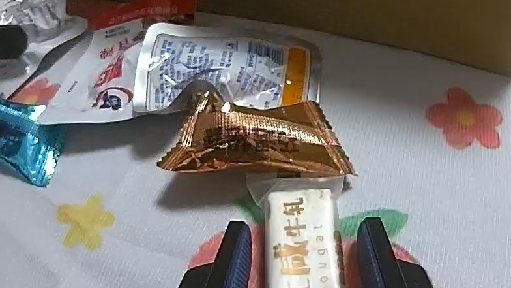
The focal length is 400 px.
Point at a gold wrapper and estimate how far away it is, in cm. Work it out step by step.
Location: (259, 143)
Edge pixels: (180, 133), (338, 140)
Size in pixels = √((338 - 180)² + (140 - 133)²) = 158 px
Real size ≈ 5.4 cm
Depth = focal length × real size / size in pixels = 400 × 5.4 / 158 = 13.7 cm
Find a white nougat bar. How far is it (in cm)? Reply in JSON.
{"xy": [304, 254], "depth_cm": 10.7}
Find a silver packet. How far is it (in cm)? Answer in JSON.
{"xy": [216, 71], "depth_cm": 15.7}
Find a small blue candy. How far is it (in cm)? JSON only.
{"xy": [14, 143], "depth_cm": 14.4}
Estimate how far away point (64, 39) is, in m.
0.197
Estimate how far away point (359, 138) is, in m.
0.156
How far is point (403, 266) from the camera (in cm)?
9.3
